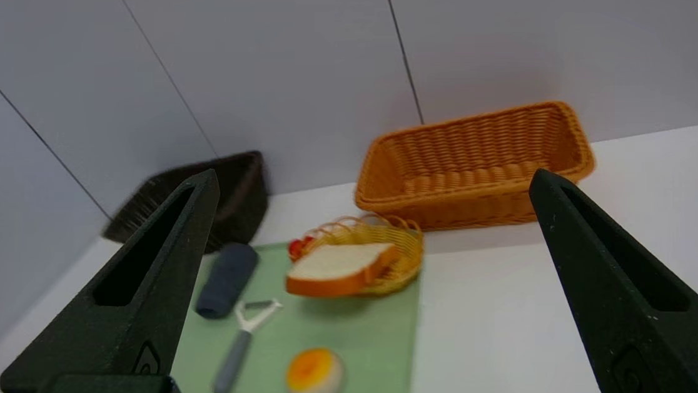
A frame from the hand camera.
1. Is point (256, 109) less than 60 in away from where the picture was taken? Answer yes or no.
yes
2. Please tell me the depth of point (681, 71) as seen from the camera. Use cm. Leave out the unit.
52.8
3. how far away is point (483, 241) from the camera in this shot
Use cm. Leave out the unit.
52.5
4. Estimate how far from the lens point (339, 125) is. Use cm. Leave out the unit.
68.8
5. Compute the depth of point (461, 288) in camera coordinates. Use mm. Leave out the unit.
479
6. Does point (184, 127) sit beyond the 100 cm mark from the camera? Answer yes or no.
no
